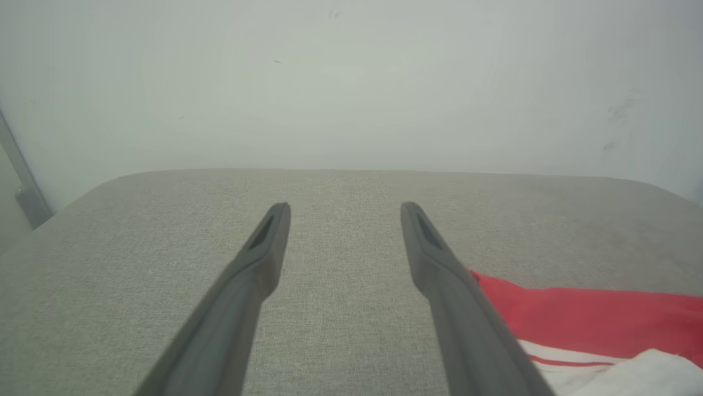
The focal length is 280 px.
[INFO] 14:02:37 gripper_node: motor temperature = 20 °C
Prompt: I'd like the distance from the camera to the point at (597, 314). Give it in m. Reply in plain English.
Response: The camera is 0.244 m from the point at (597, 314).

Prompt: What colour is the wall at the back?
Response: Pale grey or white

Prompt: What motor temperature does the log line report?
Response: The log line reports a motor temperature of 20 °C.

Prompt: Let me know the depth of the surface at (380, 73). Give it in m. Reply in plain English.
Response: Estimated at 0.592 m.

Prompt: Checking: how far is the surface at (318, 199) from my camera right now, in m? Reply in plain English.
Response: Close to 0.408 m.

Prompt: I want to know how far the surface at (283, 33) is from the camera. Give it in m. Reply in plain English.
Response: The depth is 0.544 m.

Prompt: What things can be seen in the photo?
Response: Gripper fingers, cloth, grey surface, pale wall

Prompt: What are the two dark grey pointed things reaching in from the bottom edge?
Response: The gripper's fingers

